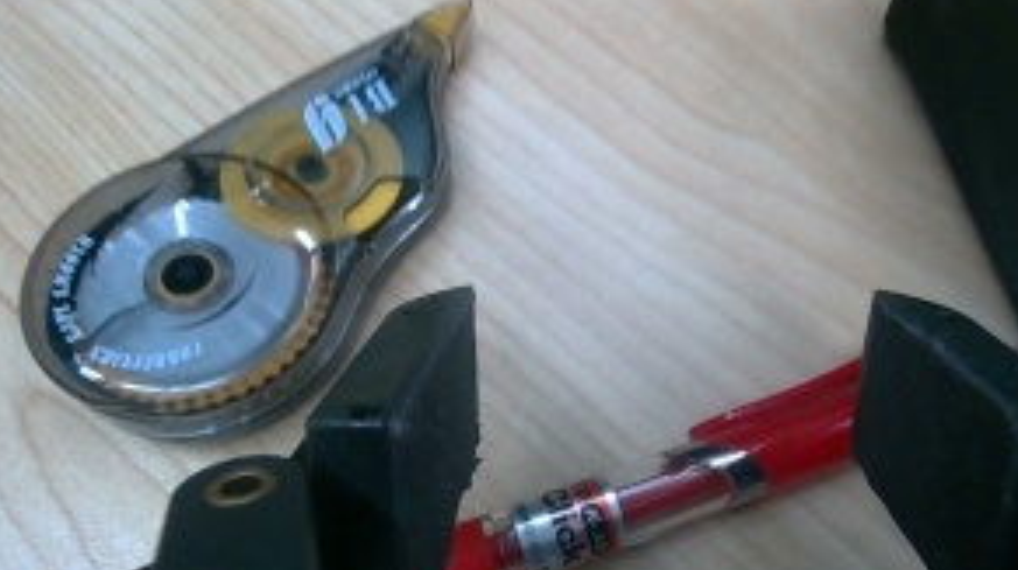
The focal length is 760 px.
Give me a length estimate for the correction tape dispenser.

6.9 cm

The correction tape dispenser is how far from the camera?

12.2 cm

